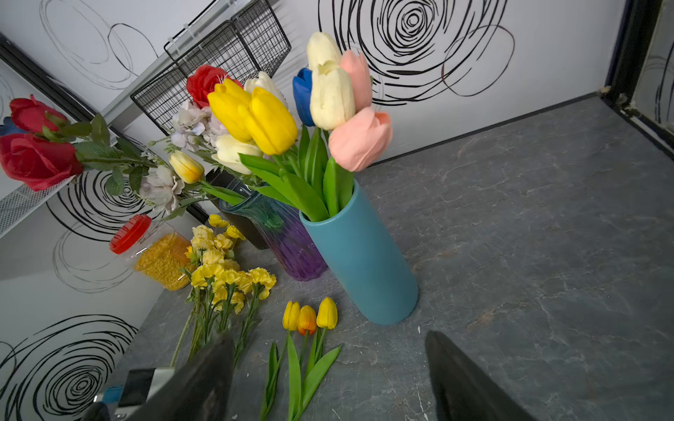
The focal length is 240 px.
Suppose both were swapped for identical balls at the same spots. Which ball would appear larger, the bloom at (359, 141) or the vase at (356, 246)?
the bloom
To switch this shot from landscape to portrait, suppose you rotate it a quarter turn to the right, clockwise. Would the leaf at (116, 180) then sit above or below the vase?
above
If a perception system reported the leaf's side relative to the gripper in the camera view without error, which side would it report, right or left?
left
